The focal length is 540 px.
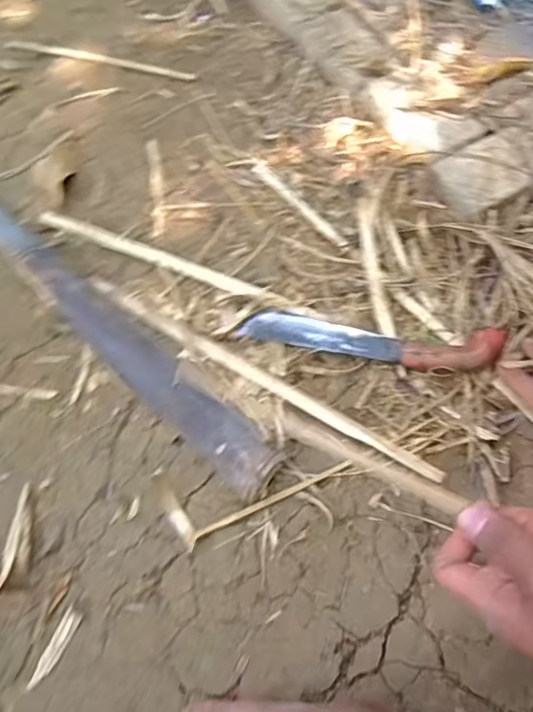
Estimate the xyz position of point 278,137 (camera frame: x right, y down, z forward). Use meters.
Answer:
(0.035, -0.392, 0.945)

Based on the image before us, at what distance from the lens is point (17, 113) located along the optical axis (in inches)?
45.76

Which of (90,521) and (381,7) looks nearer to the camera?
(90,521)

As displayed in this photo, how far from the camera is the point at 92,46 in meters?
1.189

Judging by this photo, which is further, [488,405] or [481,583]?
[488,405]

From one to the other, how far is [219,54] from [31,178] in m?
0.436

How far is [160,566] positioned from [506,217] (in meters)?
0.642

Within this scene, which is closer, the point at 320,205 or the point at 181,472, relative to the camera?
the point at 181,472

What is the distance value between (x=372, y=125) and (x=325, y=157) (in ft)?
0.314

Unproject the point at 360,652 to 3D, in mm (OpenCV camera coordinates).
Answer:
(111, 309, 594)

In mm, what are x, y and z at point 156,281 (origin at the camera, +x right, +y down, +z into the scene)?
(-148, -119, 856)

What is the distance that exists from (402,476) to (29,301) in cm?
61.4

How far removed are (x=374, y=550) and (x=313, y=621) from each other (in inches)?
3.82

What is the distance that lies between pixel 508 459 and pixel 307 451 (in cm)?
24.4

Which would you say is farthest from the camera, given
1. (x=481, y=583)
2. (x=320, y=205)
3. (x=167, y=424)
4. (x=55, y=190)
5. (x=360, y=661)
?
(x=55, y=190)

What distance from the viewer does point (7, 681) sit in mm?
667

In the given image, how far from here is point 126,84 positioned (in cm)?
110.7

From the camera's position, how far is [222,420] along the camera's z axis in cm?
70.7

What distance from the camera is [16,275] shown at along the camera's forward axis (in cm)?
92.2

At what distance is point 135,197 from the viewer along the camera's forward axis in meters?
0.975

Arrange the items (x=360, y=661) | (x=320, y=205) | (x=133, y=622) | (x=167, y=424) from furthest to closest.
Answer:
1. (x=320, y=205)
2. (x=167, y=424)
3. (x=133, y=622)
4. (x=360, y=661)

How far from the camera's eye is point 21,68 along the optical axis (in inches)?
48.25

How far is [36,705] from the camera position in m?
0.648
